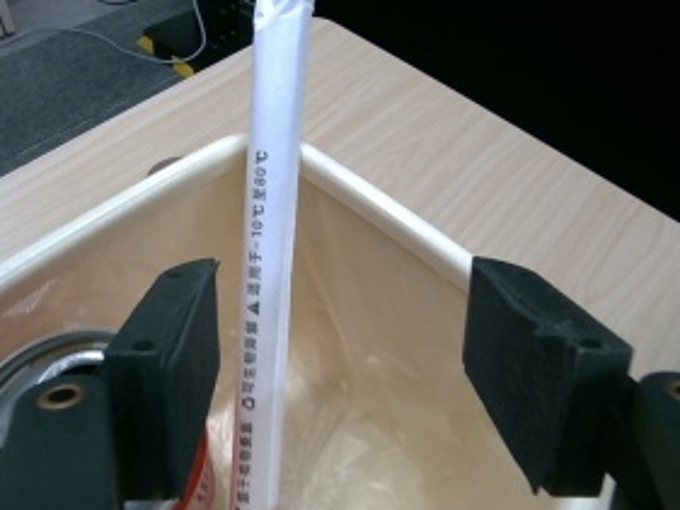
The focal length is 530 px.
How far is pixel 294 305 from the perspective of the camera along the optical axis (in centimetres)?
25.3

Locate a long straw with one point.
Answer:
(277,252)

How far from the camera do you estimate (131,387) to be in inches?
2.69

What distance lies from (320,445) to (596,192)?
0.305m

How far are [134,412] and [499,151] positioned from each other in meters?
0.416

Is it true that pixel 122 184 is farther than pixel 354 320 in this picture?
Yes

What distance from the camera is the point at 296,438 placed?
10.50 inches

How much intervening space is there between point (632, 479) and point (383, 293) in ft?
0.469

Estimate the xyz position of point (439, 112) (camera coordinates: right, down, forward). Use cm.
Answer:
(8.4, -12.2, 45.6)

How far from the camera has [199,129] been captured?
399 mm

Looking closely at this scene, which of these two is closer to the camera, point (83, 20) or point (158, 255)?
point (158, 255)

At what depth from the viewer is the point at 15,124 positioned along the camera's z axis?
1224 millimetres

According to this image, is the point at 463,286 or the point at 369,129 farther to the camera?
the point at 369,129

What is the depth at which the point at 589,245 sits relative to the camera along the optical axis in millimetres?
398

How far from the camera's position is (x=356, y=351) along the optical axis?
0.802ft

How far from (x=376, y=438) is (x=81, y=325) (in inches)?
6.46

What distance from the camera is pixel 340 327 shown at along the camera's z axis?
0.243 m

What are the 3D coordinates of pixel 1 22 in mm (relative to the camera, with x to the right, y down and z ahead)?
(-924, -635, 1374)
